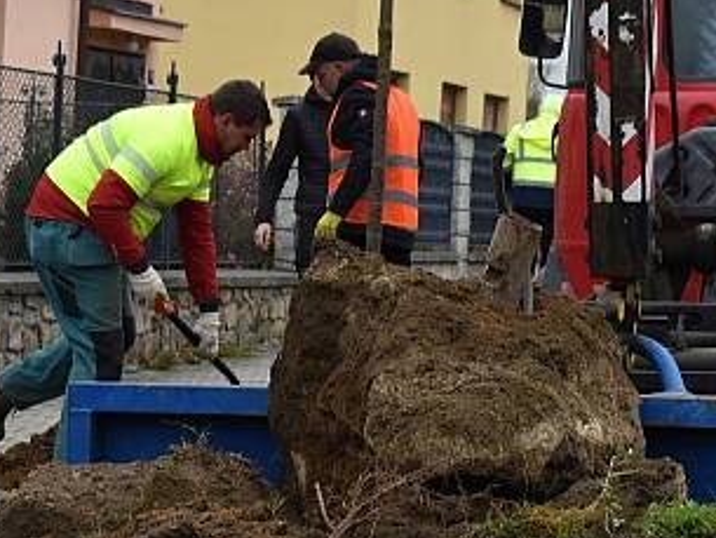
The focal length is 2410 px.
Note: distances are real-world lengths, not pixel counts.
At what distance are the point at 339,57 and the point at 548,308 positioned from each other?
6339mm

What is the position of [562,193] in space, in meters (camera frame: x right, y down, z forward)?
(0.74, -0.27, 8.81)

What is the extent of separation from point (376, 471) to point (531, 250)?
1.22 meters

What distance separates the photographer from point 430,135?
23.6 meters

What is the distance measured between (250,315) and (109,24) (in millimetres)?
6059

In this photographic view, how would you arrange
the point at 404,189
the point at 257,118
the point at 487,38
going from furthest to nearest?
the point at 487,38 > the point at 404,189 > the point at 257,118

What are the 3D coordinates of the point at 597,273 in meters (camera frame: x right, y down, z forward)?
(0.69, 0.01, 6.98)

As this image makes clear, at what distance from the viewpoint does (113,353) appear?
9.85 meters

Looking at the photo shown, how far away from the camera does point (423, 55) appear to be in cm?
3008

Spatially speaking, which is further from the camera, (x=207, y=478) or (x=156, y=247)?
(x=156, y=247)

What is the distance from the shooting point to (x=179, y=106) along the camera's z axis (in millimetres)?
9449

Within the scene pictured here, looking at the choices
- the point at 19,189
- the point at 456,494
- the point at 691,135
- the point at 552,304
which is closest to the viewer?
the point at 456,494

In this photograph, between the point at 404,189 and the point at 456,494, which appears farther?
the point at 404,189

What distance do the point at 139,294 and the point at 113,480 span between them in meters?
5.23

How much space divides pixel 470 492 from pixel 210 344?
5.85m

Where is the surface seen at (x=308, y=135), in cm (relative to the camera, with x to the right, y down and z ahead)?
(-26, -69, 1247)

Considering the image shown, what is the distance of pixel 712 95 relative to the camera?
878 cm

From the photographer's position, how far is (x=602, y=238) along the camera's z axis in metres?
6.89

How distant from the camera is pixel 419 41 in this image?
29.8 meters

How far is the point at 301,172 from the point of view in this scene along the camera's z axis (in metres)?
12.7

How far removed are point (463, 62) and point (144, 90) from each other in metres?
14.9

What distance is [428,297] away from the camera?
5.20 metres

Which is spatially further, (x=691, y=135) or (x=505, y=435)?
(x=691, y=135)
